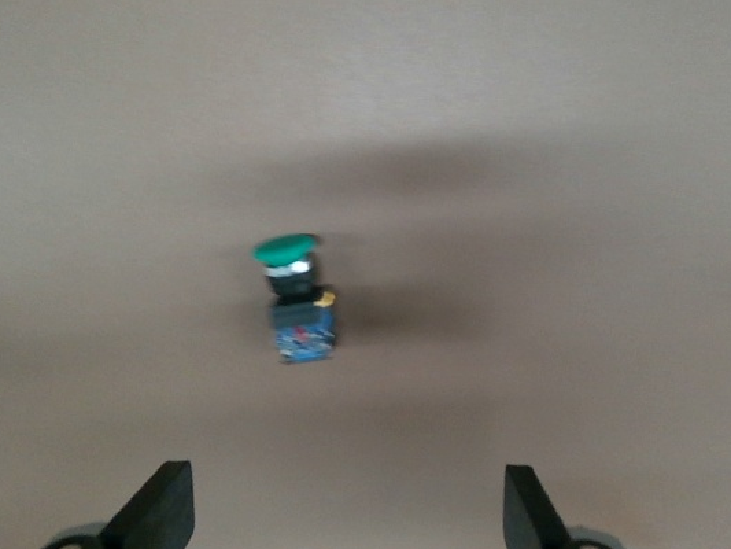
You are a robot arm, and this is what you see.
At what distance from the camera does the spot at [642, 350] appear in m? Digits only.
0.351
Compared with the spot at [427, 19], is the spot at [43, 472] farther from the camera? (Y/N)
Y.
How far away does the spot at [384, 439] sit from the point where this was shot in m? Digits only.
0.387
